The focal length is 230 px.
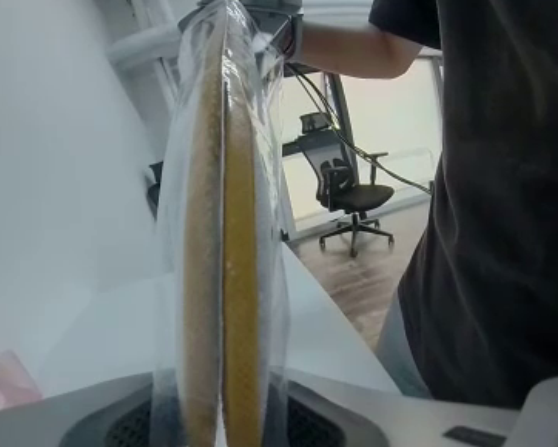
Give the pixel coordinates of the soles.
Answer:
(227, 245)

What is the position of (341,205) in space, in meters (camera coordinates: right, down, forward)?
(0.510, -0.147, 1.952)

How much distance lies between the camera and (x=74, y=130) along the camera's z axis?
0.659 meters

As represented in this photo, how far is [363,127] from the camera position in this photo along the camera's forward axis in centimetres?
271.3

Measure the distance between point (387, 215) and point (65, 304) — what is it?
278.9cm

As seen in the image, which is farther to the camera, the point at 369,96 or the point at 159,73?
the point at 369,96

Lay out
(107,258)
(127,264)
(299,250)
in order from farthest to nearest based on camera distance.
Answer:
(299,250) → (127,264) → (107,258)

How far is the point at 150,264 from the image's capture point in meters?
1.088

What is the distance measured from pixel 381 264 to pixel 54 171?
201.0 cm

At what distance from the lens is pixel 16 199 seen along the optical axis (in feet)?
1.046

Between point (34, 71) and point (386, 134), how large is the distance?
319.3 cm

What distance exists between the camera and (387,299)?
142.6 cm

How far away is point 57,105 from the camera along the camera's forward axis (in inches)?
22.06

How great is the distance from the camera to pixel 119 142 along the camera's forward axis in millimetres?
1112

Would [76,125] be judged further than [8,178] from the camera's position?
Yes

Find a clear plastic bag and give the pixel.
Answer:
[267,170]

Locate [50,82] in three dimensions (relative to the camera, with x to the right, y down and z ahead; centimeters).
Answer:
(-76.7, -55.7, 52.5)

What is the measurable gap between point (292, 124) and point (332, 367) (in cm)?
253.1

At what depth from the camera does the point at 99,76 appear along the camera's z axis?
1.023m
